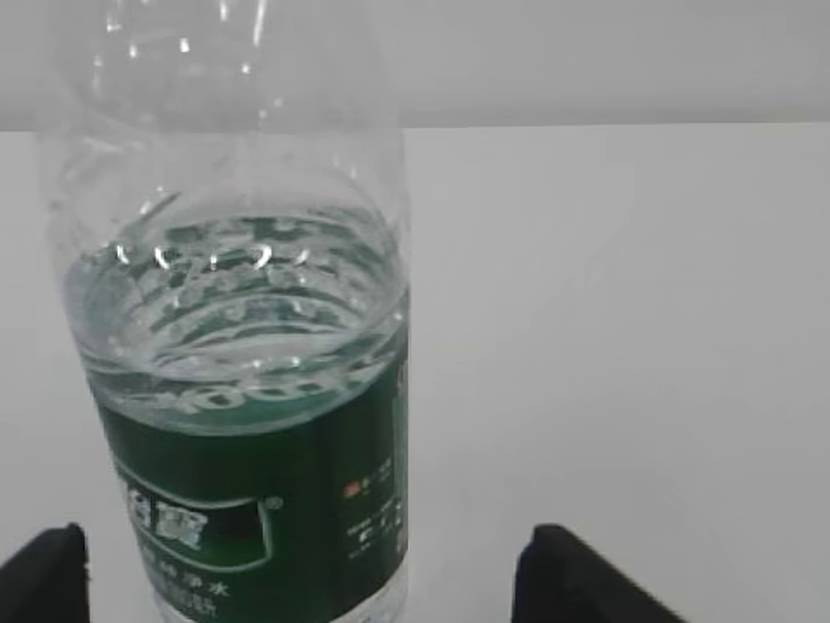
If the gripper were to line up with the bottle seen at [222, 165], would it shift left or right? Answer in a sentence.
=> With the gripper as reference, the bottle seen at [222, 165] sits to the left.
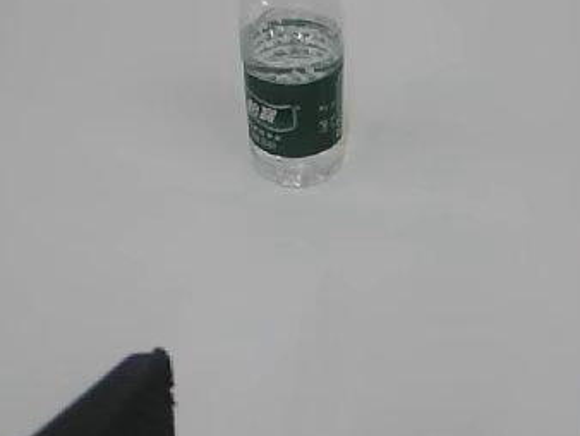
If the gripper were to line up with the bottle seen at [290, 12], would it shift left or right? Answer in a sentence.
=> With the gripper as reference, the bottle seen at [290, 12] sits to the left.
